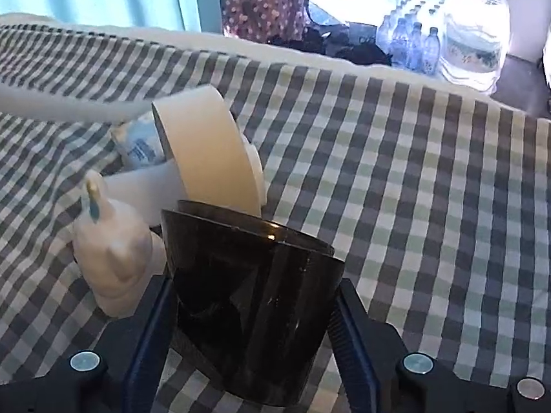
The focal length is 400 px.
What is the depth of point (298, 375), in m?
0.106
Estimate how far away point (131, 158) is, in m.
0.236
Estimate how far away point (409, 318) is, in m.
0.164
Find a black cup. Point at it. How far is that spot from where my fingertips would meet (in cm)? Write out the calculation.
Where the fingertips would meet: pixel (254, 293), depth ≈ 12.9 cm
Black cup: pixel (257, 284), depth ≈ 10.1 cm
Ahead = object depth - fingertip depth = 10.1 - 12.9 = -2.8 cm
Right of the fingertips ≈ 0.0 cm
Down from the fingertips ≈ -1.0 cm
Straight-line distance = √(ahead² + right² + down²) = √((-2.8)² + 0.0² + (-1.0)²) = 3.0 cm
